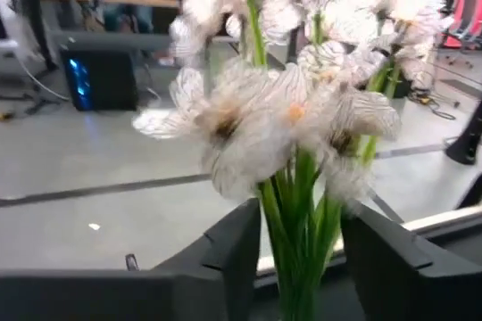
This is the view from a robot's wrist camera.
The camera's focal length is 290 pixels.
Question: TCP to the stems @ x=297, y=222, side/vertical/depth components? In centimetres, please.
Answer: left by 0.3 cm, down by 0.2 cm and back by 0.3 cm

